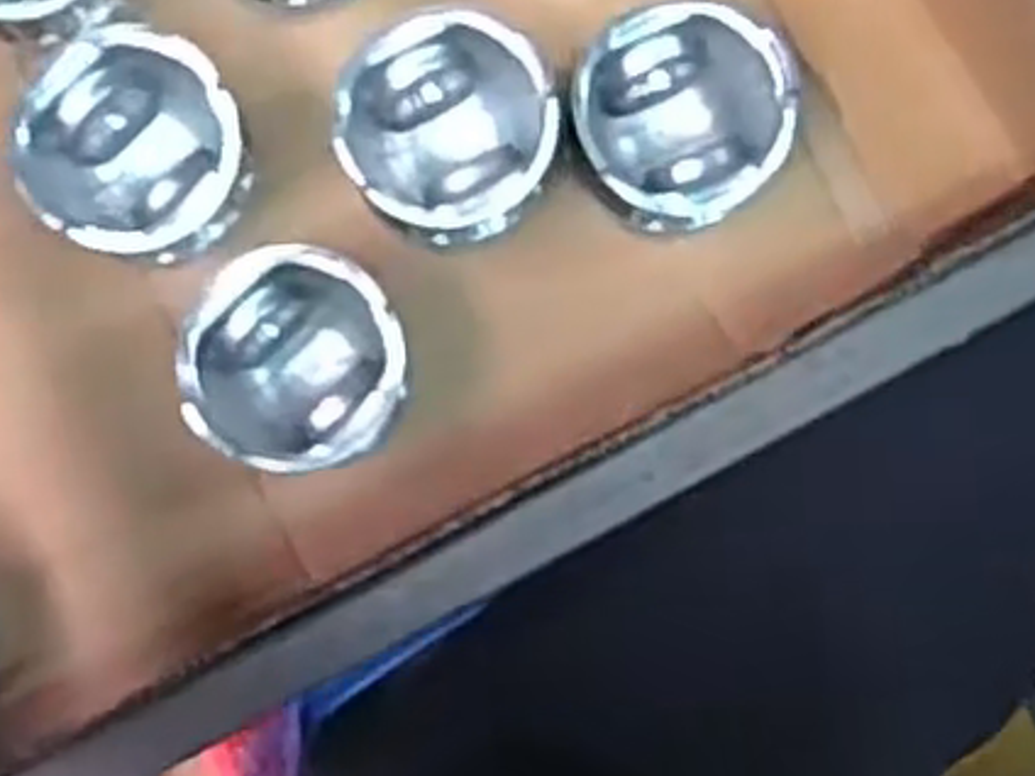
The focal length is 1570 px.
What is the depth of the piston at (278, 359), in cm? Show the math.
Endpoints: (175, 367), (408, 365)
Physical size: about 9.3 cm
Apparent size = sqrt((408 - 175)^2 + (367 - 365)^2) = 233 px
Depth = focal length * physical size / apparent size = 1570 * 9.3 / 233 = 62.7 cm
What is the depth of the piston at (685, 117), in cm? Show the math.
Endpoints: (684, 1), (684, 234)
Physical size: about 9.3 cm
Apparent size = 234 - 1 = 233 px
Depth = focal length * physical size / apparent size = 1570 * 9.3 / 233 = 62.7 cm
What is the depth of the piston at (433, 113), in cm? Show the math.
Endpoints: (446, 8), (446, 245)
Physical size: about 9.4 cm
Apparent size = 245 - 8 = 237 px
Depth = focal length * physical size / apparent size = 1570 * 9.4 / 237 = 62.3 cm
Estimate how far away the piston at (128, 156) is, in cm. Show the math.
Endpoints: (128, 22), (128, 258)
Physical size: about 9.4 cm
Apparent size = 258 - 22 = 236 px
Depth = focal length * physical size / apparent size = 1570 * 9.4 / 236 = 62.5 cm
